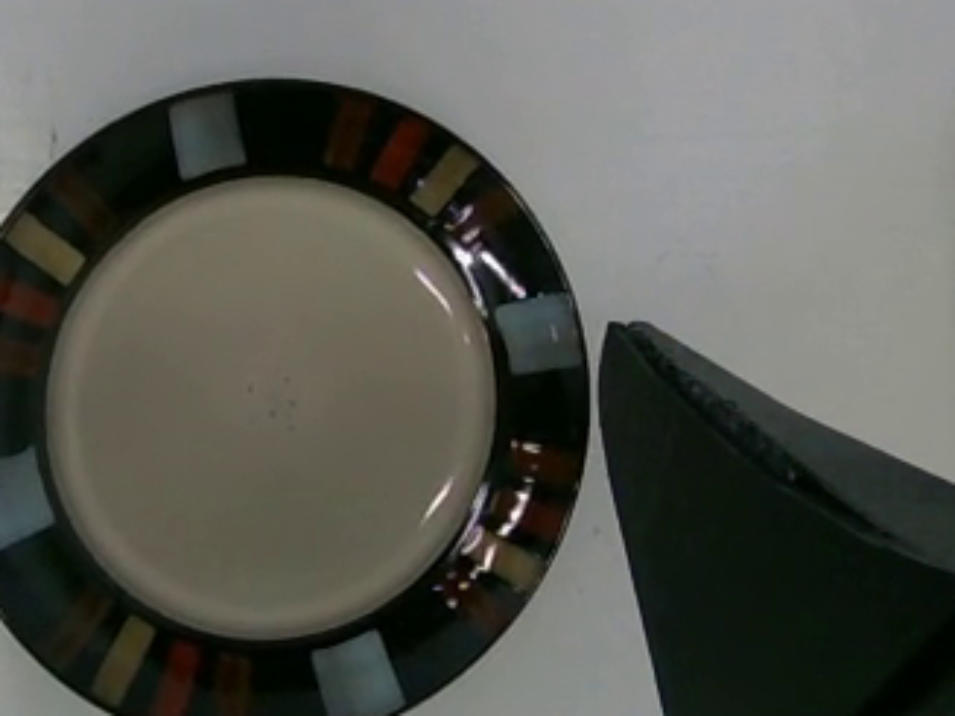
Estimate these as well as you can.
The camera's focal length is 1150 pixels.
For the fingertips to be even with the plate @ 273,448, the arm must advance 10.6 cm.
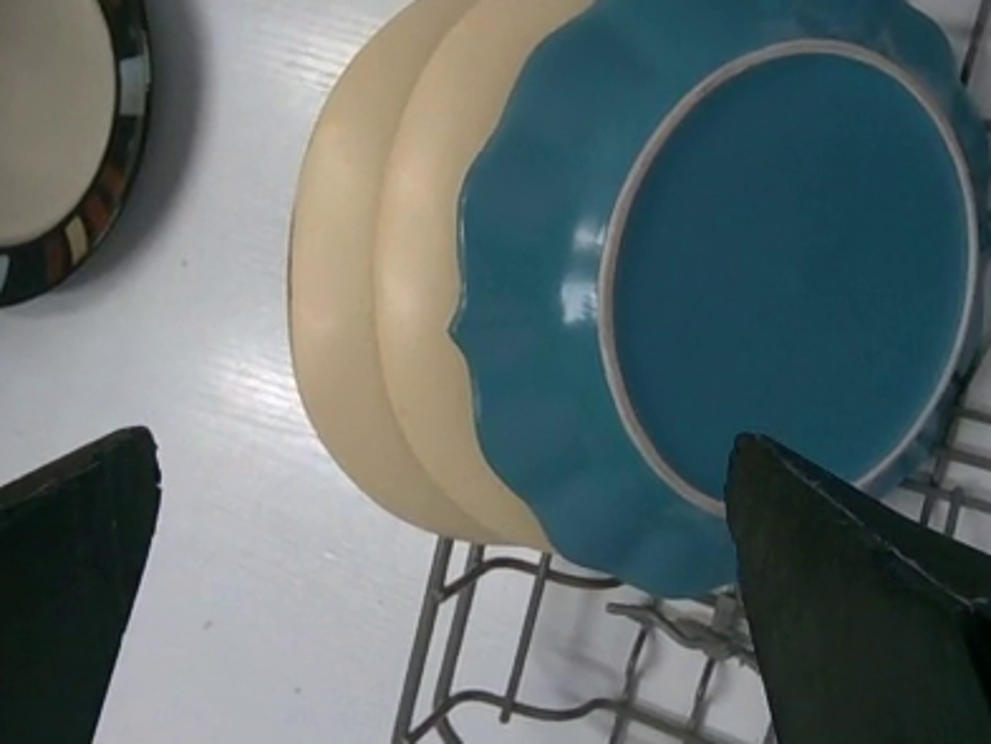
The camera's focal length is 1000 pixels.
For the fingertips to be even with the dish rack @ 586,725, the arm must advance 5.8 cm.
